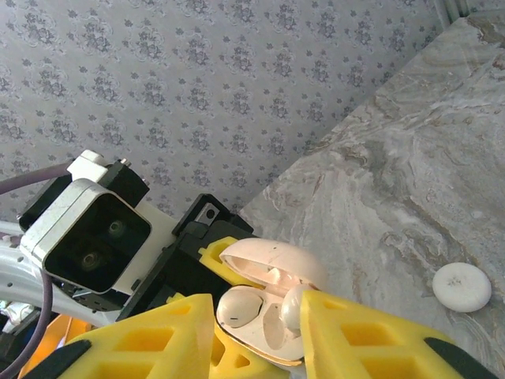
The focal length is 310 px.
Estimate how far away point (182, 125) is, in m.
0.64
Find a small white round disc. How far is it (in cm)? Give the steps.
Location: (461, 286)
Endpoints: (461, 262), (461, 312)
Apparent size = 312 - 262 = 50 px
Real size ≈ 4.8 cm
Depth = focal length * real size / apparent size = 310 * 4.8 / 50 = 29.8 cm
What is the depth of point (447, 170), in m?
0.41
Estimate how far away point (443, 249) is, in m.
0.35
